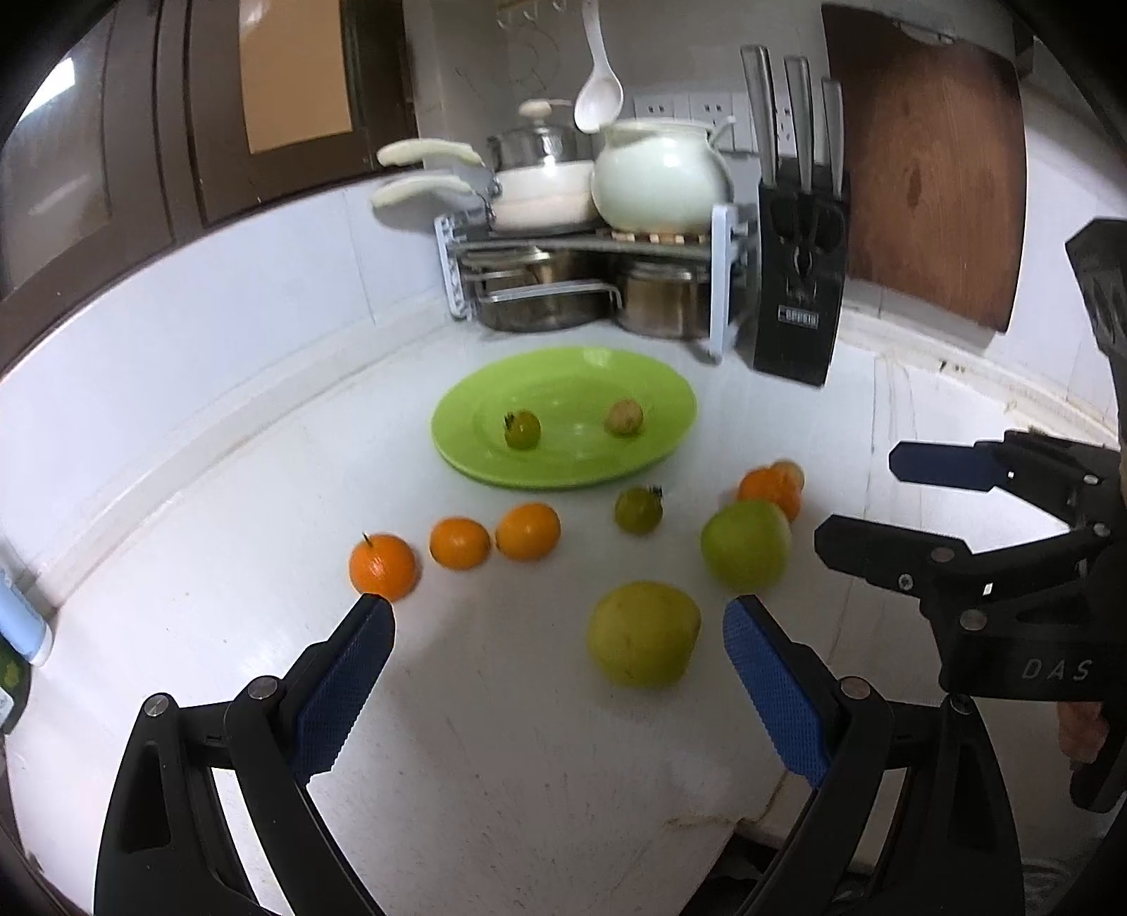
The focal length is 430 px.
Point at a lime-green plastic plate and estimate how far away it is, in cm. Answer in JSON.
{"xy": [564, 374], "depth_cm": 41.9}
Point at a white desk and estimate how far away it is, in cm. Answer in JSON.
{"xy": [212, 494], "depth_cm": 33.9}
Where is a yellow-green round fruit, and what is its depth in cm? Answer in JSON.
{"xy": [643, 633], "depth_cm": 16.0}
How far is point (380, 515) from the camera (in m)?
0.29
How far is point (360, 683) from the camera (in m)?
0.08
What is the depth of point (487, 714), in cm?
17.8
